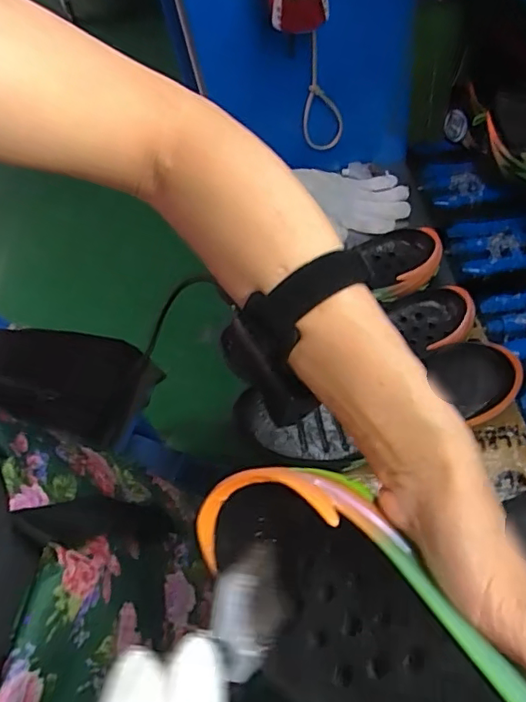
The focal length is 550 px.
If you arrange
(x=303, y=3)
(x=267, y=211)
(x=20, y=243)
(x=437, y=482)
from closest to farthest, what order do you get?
1. (x=437, y=482)
2. (x=267, y=211)
3. (x=303, y=3)
4. (x=20, y=243)

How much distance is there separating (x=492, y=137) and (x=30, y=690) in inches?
30.91

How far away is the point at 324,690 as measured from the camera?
24.8 centimetres

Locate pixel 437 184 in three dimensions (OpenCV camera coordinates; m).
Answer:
(0.279, -0.267, 0.837)

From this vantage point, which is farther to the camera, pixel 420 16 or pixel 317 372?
pixel 420 16

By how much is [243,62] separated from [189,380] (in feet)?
3.147

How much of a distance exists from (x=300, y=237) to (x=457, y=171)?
67.8 centimetres

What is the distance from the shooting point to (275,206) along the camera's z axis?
0.274 m

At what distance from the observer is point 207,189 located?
0.929 feet

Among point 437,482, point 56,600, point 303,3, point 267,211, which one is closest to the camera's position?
point 437,482

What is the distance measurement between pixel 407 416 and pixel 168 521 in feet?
1.103

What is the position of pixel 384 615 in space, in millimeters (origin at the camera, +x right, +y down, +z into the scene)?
(53, 111, 240)

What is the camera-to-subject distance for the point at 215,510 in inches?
11.23

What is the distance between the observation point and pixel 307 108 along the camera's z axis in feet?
2.465

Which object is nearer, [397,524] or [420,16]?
[397,524]

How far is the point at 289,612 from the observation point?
10.90 inches

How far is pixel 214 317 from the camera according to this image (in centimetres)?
146.9

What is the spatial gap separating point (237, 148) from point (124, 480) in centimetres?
31.9

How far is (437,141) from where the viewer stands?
869 millimetres

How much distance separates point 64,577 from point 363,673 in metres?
0.163

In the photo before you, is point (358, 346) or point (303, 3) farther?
point (303, 3)

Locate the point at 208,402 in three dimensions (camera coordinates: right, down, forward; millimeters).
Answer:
(-143, 135, 1557)

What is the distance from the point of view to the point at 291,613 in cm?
27.6
